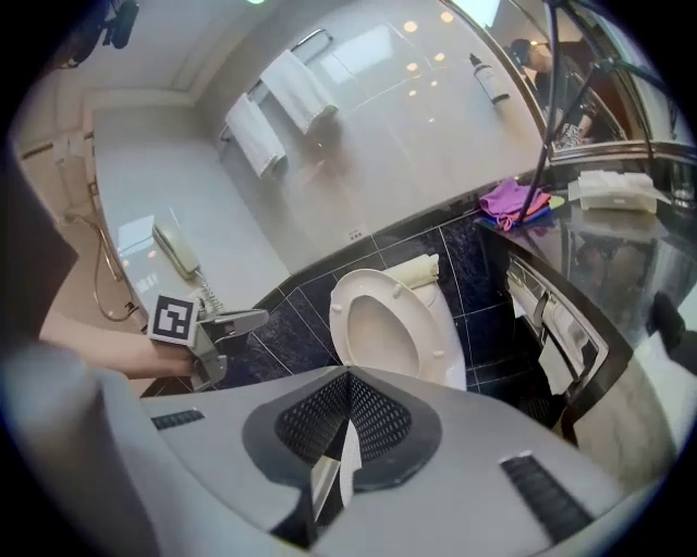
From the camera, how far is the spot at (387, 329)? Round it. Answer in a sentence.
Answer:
The range from the camera to the spot at (387, 329) is 0.50 meters.
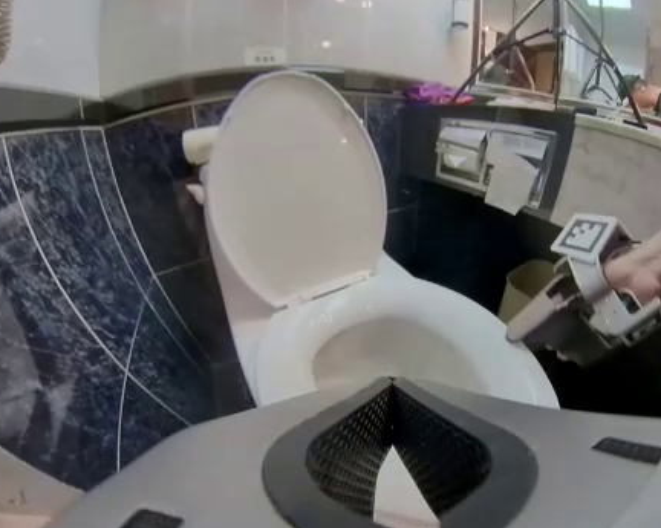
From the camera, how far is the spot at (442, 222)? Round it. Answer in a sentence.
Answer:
The range from the camera to the spot at (442, 222) is 0.94 meters.
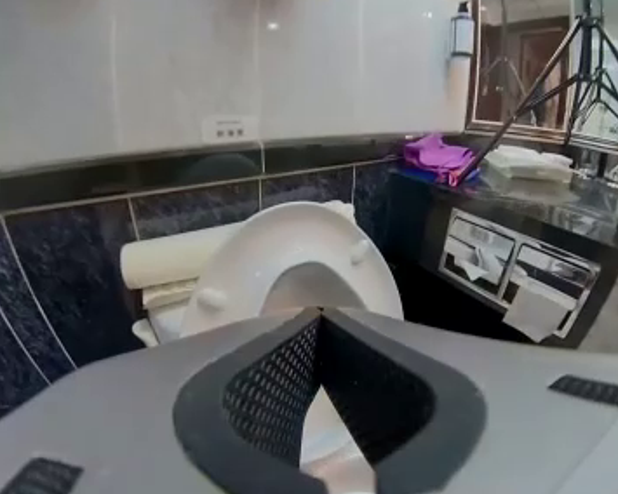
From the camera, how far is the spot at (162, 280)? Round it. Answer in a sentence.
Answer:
The range from the camera to the spot at (162, 280) is 0.39 meters.
